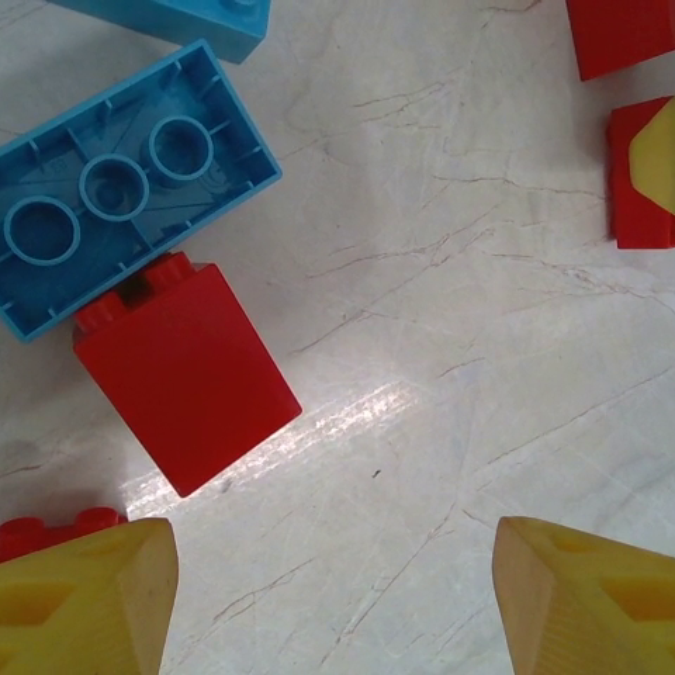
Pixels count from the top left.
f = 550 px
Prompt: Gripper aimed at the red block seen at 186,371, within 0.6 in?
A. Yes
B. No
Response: B

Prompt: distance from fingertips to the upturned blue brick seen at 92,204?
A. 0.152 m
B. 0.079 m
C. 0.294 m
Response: B

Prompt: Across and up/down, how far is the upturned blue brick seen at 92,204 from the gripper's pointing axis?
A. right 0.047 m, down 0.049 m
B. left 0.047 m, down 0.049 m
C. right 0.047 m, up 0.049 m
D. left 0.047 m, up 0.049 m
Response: D

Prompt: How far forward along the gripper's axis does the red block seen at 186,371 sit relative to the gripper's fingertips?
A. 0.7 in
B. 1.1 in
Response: B

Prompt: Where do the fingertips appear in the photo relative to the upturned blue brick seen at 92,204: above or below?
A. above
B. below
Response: B

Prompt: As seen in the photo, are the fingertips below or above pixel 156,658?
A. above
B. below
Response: A

